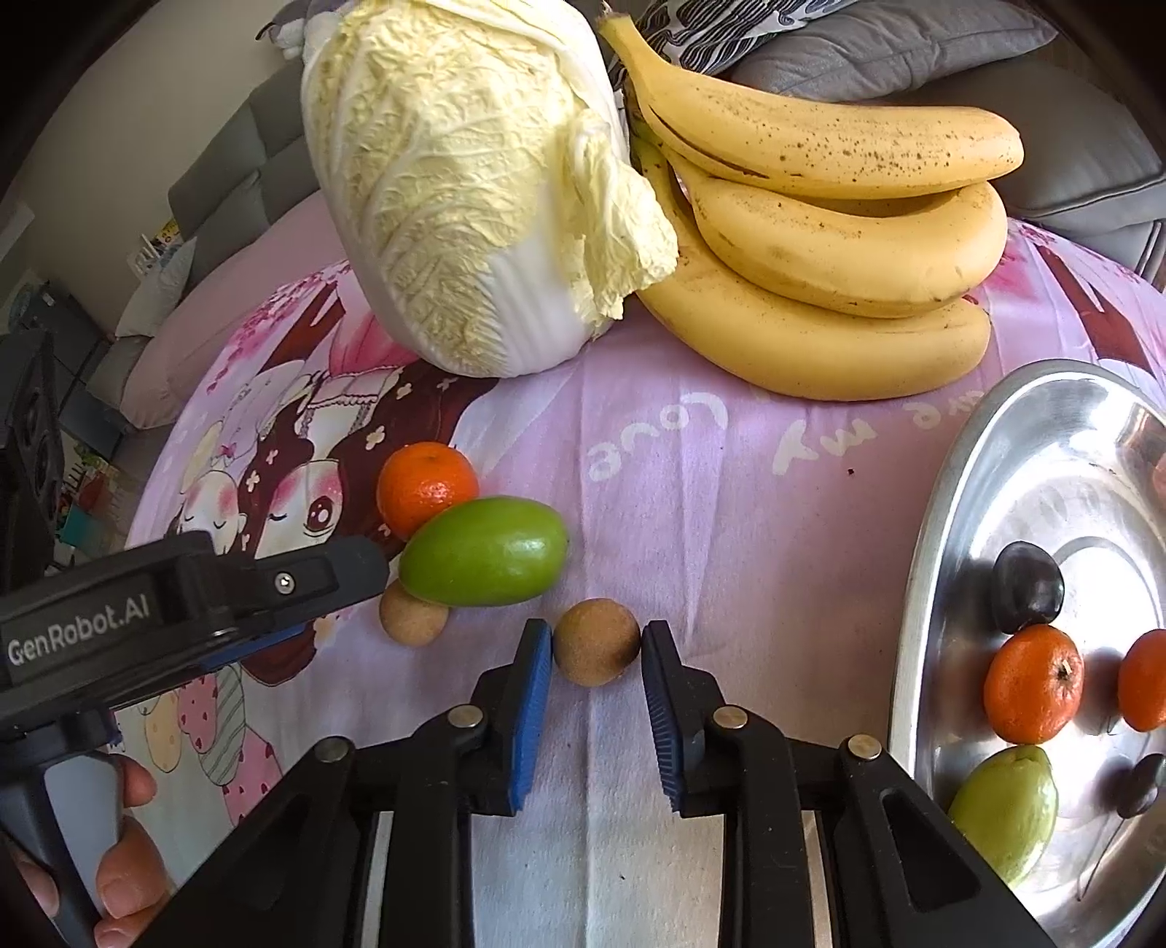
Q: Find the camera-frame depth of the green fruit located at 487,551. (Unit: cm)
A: 13.2 centimeters
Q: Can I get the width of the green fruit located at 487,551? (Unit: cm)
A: 3.4 centimeters
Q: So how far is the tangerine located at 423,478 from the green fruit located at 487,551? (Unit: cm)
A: 4.4 centimeters
